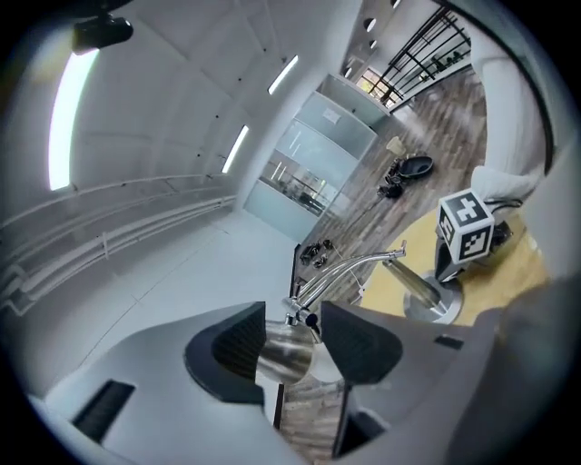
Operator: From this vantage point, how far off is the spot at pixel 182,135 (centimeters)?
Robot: 205.4 cm
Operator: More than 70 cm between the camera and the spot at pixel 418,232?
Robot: no
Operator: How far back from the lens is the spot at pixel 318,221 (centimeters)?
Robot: 441.2 cm
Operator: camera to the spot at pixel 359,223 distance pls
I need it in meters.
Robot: 2.104 m
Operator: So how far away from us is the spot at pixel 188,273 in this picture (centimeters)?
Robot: 188.2 cm
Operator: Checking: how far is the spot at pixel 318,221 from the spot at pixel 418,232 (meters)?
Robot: 4.088 m
